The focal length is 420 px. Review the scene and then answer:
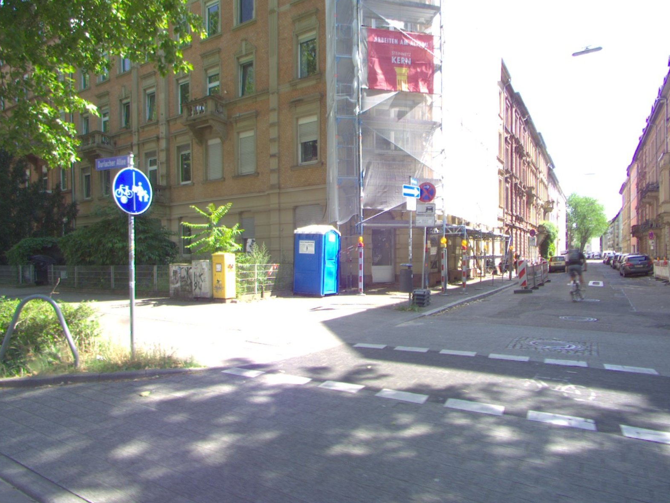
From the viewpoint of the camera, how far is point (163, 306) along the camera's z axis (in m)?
11.3

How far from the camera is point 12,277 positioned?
19867 mm

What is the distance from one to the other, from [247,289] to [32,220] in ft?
58.8

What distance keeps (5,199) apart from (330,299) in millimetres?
21066

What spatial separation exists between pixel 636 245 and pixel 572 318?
69.2m

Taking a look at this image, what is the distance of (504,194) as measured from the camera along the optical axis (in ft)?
112

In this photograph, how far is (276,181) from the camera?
18.7 metres

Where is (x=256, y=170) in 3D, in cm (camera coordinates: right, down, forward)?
(-368, -364, 1963)

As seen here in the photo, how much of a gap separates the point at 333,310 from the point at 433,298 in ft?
15.8

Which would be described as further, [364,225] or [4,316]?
[364,225]

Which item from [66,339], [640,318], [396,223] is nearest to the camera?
[66,339]

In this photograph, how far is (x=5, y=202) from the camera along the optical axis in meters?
21.6

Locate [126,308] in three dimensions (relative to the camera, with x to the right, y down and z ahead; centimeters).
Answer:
(-560, 147, 1120)

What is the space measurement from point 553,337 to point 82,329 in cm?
749

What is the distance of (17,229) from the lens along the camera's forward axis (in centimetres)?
2351

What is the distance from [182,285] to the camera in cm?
1265

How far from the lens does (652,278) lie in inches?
993

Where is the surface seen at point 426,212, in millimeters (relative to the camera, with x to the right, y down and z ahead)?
(2689, -1098, 12263)

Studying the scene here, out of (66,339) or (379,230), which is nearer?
(66,339)

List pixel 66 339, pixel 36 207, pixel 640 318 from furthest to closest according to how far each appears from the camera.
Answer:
pixel 36 207 > pixel 640 318 > pixel 66 339

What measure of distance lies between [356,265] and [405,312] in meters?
6.56

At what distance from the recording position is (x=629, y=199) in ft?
257

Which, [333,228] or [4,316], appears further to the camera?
[333,228]
